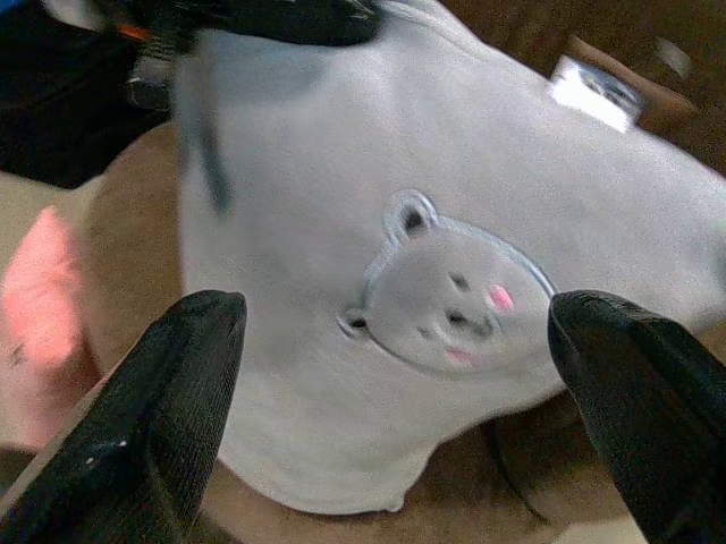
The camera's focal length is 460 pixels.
Q: Work out how far the spot at pixel (326, 20) is from the camera's viewpoint. (Unit: centimeters)
A: 19.2 cm
Q: Please tell me the depth of the spot at pixel (701, 489) as seen from the camera. (Unit: centimeters)
A: 6.2 cm
Q: distance from camera to the spot at pixel (210, 307)? (Unit: centimeters)
A: 8.6 cm
Q: Report the depth value at the spot at pixel (383, 419). (Unit: centimeters)
A: 25.9 cm
Q: Is the spot at pixel (660, 367) more in the foreground than the spot at pixel (331, 307)? Write 1 for yes and 0 for no.
A: 1
Q: Looking at this photo, what's the depth of the spot at pixel (289, 171)? (Unit: centimeters)
A: 20.0 cm
